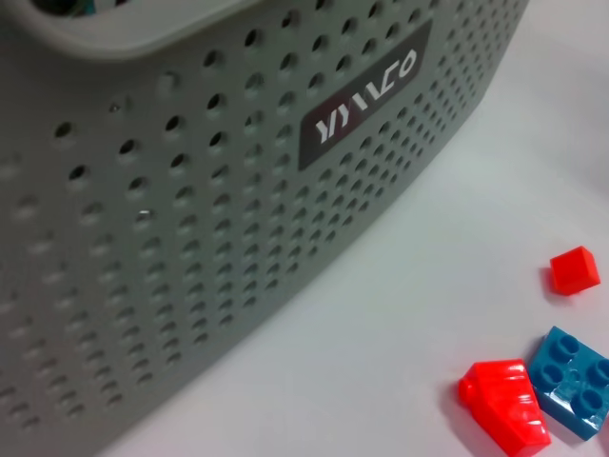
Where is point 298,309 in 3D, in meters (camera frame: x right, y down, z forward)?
(0.000, 0.032, 0.241)

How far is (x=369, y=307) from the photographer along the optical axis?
24.4cm

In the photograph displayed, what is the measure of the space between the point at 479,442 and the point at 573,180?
154mm

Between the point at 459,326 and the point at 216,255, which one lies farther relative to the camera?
the point at 459,326

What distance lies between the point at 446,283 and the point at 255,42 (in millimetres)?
170

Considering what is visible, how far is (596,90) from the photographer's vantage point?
0.348 m

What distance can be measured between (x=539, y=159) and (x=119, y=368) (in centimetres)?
24.2

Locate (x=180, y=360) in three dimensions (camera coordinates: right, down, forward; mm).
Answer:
(-38, 41, 186)

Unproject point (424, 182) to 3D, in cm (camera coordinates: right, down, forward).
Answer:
(6.3, -2.5, 29.0)

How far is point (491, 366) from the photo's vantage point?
217 millimetres

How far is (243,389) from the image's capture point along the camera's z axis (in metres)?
0.219

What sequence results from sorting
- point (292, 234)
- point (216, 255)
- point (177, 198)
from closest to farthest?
point (177, 198)
point (216, 255)
point (292, 234)

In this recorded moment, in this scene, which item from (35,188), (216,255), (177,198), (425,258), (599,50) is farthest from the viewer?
(599,50)

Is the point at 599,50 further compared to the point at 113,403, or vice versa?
the point at 599,50

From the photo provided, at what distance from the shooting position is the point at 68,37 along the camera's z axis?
7.5 cm

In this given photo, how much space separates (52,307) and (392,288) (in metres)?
0.159

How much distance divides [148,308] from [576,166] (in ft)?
0.814

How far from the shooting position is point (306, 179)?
0.554 ft

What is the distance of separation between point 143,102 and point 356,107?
0.077 meters

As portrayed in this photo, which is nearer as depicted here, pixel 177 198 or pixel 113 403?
pixel 177 198

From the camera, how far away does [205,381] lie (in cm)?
21.9

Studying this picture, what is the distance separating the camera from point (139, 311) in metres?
0.148

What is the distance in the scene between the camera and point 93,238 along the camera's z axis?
0.383ft
